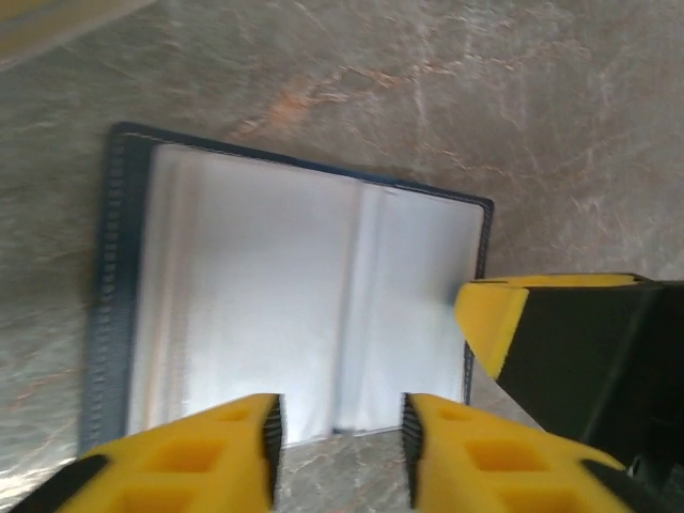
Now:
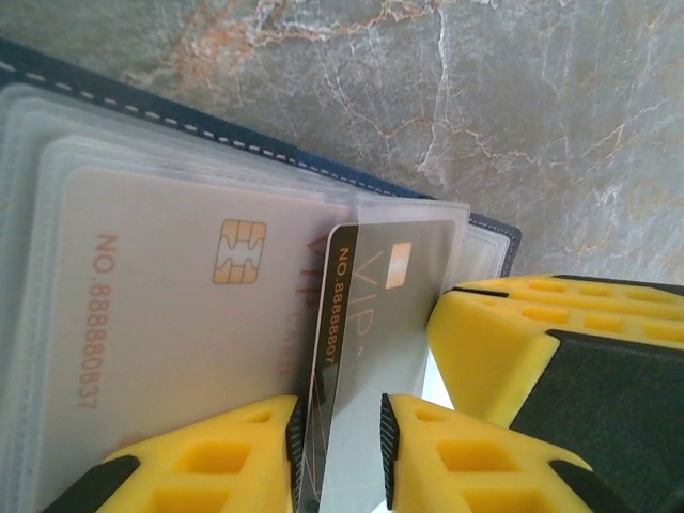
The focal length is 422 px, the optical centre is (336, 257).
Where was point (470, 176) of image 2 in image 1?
[451, 182]
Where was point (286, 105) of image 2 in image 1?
[323, 135]
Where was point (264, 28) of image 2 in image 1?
[310, 97]
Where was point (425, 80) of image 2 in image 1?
[409, 120]
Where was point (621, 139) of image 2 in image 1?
[592, 160]
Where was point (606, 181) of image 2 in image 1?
[584, 192]
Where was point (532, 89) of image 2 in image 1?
[495, 123]
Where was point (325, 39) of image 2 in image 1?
[344, 100]
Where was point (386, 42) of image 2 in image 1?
[381, 100]
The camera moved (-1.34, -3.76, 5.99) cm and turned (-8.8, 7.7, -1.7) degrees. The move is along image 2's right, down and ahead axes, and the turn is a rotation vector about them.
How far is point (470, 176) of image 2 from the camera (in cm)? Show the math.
In image 1: (451, 182)
Lens distortion: small
Corrected for the turn = (451, 182) rotated by (8.8, -7.7, 1.7) degrees = (398, 118)
Parallax in x = 398 - 470 = -72 px
Pixels from centre = 398 - 336 = 62 px
Depth = (focal length * move right - pixels from centre * move ahead) / parallax = (422 * (-1.34) - 62 * 5.99) / (-72) = (-565.48 - 371.38) / (-72) = -936.86 / (-72) = 13.0 cm
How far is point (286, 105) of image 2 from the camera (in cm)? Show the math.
In image 1: (323, 135)
Lens distortion: small
Corrected for the turn = (323, 135) rotated by (8.8, -7.7, 1.7) degrees = (268, 57)
Parallax in y = 57 - 105 = -48 px
Pixels from centre = 57 - 257 = -200 px
Depth = (focal length * move down - pixels from centre * move ahead) / parallax = (422 * (-3.76) - (-200) * 5.99) / (-48) = (-1586.72 - (-1198)) / (-48) = -388.72 / (-48) = 8.1 cm
